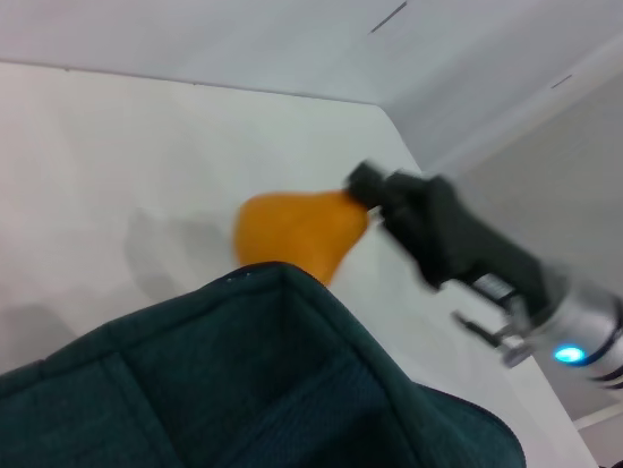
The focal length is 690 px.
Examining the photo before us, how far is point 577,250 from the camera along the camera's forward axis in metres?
1.470

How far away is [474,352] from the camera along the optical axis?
2.489 ft

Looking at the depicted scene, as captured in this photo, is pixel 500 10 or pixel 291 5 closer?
pixel 291 5

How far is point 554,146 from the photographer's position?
1.446 m

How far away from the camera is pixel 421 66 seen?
83.3 centimetres

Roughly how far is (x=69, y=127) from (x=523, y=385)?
59.4 centimetres

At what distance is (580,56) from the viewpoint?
112.0 cm

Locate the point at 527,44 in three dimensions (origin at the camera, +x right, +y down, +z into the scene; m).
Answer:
(0.292, -0.256, 0.942)

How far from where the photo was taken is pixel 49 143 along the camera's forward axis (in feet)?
1.450

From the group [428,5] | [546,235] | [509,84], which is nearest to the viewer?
[428,5]

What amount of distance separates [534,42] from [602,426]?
866 millimetres

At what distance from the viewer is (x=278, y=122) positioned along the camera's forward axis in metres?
0.682

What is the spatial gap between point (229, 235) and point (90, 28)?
0.177 m

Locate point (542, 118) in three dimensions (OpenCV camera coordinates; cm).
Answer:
(46.4, -23.3, 140.2)

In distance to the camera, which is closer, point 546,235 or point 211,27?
point 211,27

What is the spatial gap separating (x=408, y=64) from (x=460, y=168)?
2.334 ft

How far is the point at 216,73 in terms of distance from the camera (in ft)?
1.970

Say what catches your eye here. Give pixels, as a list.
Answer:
- pear [291, 231]
